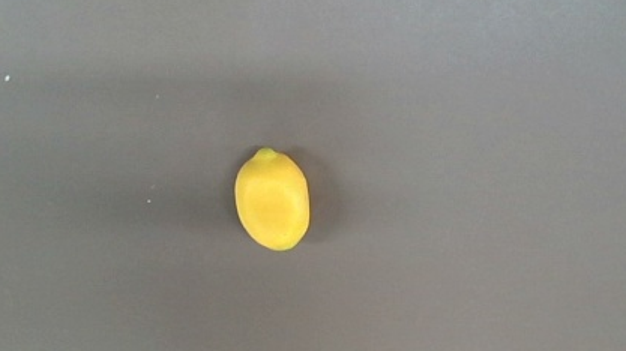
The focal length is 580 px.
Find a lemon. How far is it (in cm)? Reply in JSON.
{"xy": [272, 197], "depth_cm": 48.8}
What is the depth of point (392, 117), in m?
0.512
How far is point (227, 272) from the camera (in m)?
0.561
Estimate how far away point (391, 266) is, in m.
0.557
